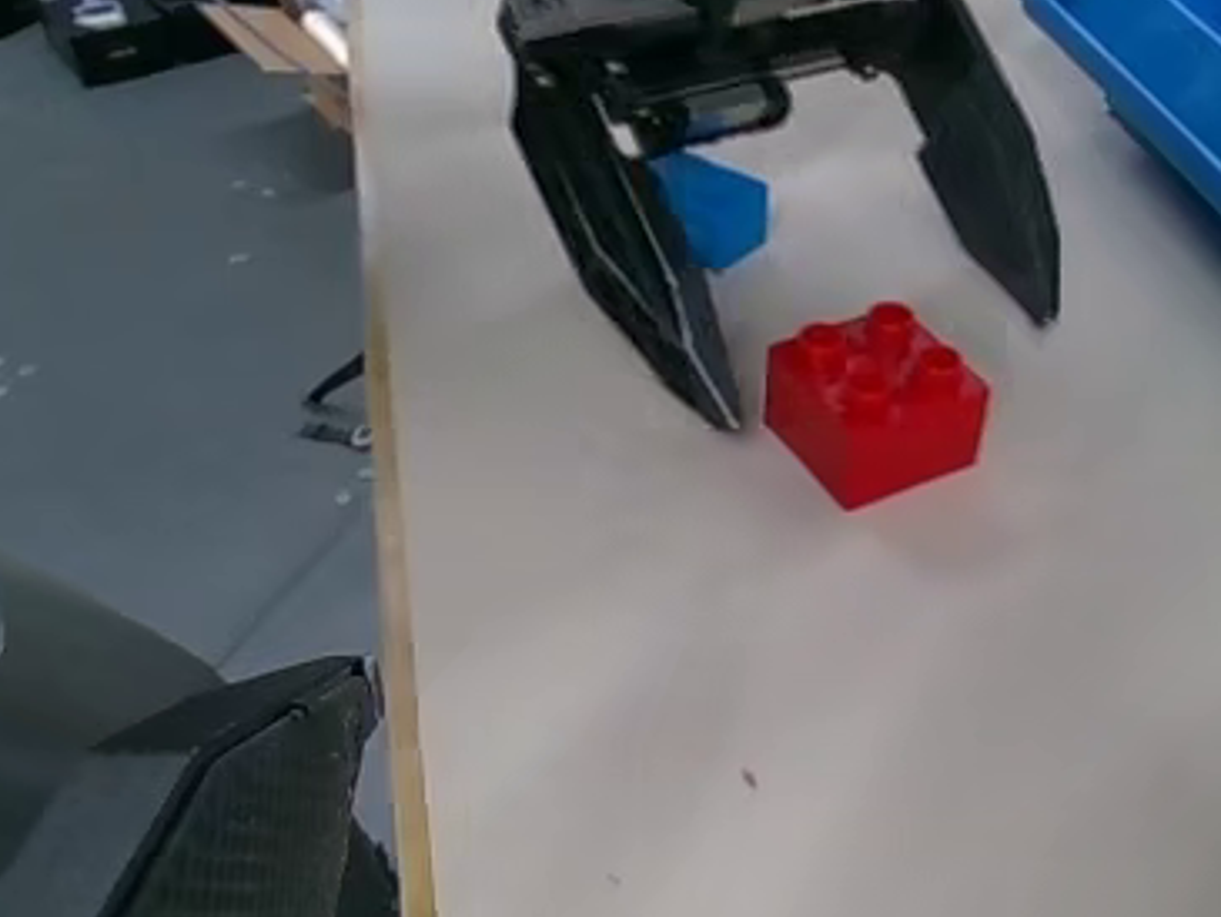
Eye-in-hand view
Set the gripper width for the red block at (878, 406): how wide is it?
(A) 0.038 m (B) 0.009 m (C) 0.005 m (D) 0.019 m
(A)
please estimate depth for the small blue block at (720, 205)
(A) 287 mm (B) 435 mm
(A)
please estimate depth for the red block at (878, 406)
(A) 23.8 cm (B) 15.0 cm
(A)
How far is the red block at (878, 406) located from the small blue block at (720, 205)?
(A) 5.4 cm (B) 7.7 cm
(B)
